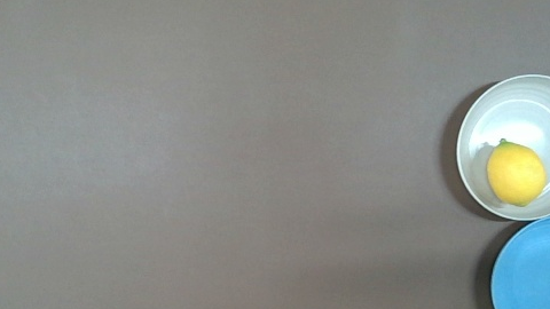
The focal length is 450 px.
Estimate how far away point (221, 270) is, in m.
0.636
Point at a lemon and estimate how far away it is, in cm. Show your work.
Pixel: (516, 172)
Edge pixels: (507, 201), (525, 147)
Apparent span = sqrt((525 - 507)^2 + (201 - 147)^2) = 57 px
True span ≈ 7.3 cm
Distance from the camera = focal length * true span / apparent span = 450 * 7.3 / 57 = 57.6 cm
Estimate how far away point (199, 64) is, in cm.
60.7
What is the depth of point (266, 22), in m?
0.603
